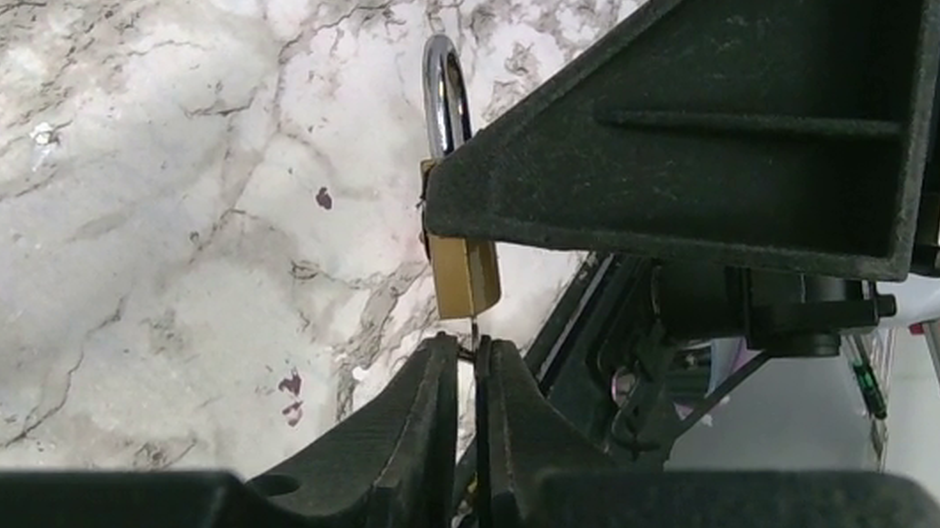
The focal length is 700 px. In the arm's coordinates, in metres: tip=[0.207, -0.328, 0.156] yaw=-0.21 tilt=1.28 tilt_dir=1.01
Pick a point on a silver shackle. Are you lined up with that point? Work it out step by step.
Silver shackle: pixel (446, 94)
Where the gripper would land if lowered vertically: (176, 387)
Error right in the picture ≈ -0.023 m (measured parallel to the ground, though from here the point appears right of the landing spot)
Error up in the picture ≈ 0.046 m
Picture right, in the arm's axes = (cos(yaw), sin(yaw)) = (cos(-0.21), sin(-0.21)) = (0.978, -0.208)
Picture up, in the arm's axes = (-sin(yaw), cos(yaw)) = (0.208, 0.978)
Move = error right × picture right + error up × picture up = -0.023 × (0.978, -0.208) + 0.046 × (0.208, 0.978) = (-0.013, 0.050) m
Target = tip + move = (0.207, -0.328) + (-0.013, 0.050) = (0.194, -0.278) m
Distance to move = √((-0.013)² + 0.050²) = 0.052 m
Lined up (within 0.02 m)? 0.052 ≥ 0.02, so no
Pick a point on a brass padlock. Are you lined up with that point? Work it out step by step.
Brass padlock: pixel (465, 263)
Where the gripper would land if lowered vertically: (176, 387)
Error right in the picture ≈ -0.016 m (measured parallel to the ground, though from here the point appears right of the landing spot)
Error up in the picture ≈ 0.014 m
Picture right, in the arm's axes = (cos(yaw), sin(yaw)) = (cos(-0.21), sin(-0.21)) = (0.978, -0.208)
Picture up, in the arm's axes = (-sin(yaw), cos(yaw)) = (0.208, 0.978)
Move = error right × picture right + error up × picture up = -0.016 × (0.978, -0.208) + 0.014 × (0.208, 0.978) = (-0.013, 0.017) m
Target = tip + move = (0.207, -0.328) + (-0.013, 0.017) = (0.194, -0.311) m
Distance to move = √((-0.013)² + 0.017²) = 0.021 m
Lined up (within 0.02 m)? 0.021 ≥ 0.02, so no
